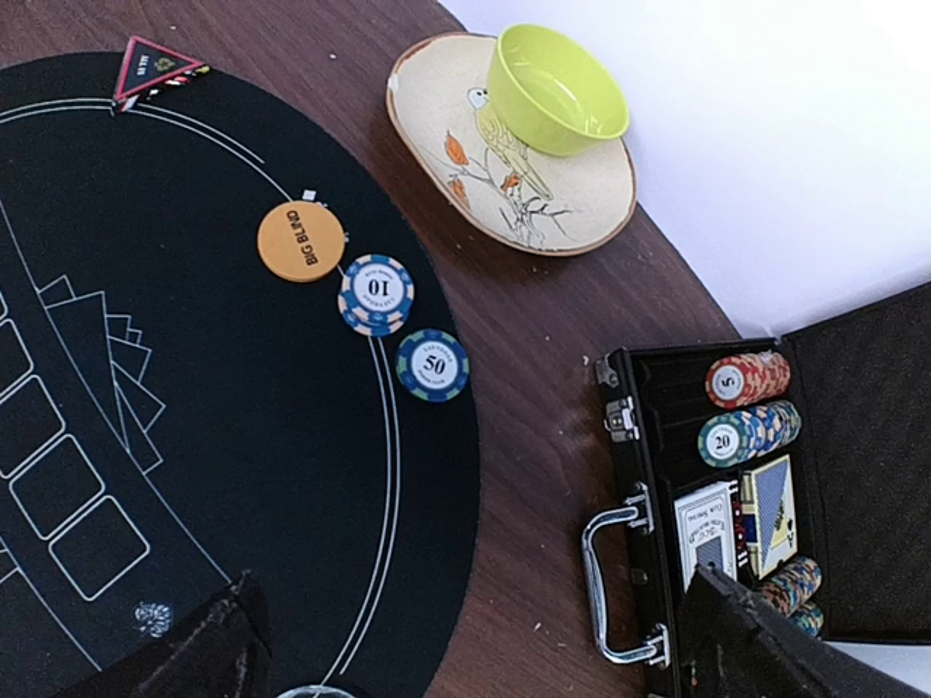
Question: Tell me the gap between the fingertips and the blue-white chip near 431,364.
(a) 13 inches
(b) 7 inches
Answer: b

Question: How far does the hand have to reach forward to get level with the green bowl near 554,95?
(a) 9 inches
(b) 20 inches
(c) 13 inches
Answer: c

Question: How much should the claw move across and up or down to aim at the orange disc near 301,239?
(a) left by 4 inches and down by 1 inch
(b) right by 4 inches and up by 1 inch
(c) left by 4 inches and up by 1 inch
(d) right by 4 inches and down by 1 inch
Answer: c

Question: If the end effector travels 5.9 inches straight along where it's pointed, does it stop short of the black case near 861,364?
(a) No
(b) Yes
Answer: b

Question: How would you describe where the red triangle marker near 150,64 is, relative to the fingers, on all three gripper axes?
(a) right by 8 inches, down by 6 inches and forward by 9 inches
(b) right by 8 inches, up by 6 inches and forward by 9 inches
(c) left by 8 inches, down by 6 inches and forward by 9 inches
(d) left by 8 inches, up by 6 inches and forward by 9 inches
Answer: d

